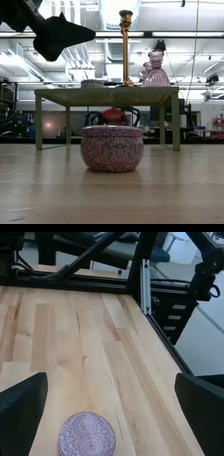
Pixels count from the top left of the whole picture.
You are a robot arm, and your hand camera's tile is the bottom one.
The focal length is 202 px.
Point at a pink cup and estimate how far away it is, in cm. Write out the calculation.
Position in the image: (87, 434)
Endpoints: (59, 433), (114, 433)
Size in the image = 114 - 59 = 55 px
Actual size ≈ 5.9 cm
Depth = focal length · actual size / size in the image = 202 · 5.9 / 55 = 21.7 cm
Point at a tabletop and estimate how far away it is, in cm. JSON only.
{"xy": [55, 338], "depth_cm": 39.3}
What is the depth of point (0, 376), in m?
0.304
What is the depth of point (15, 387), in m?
0.084
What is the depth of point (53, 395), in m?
0.293
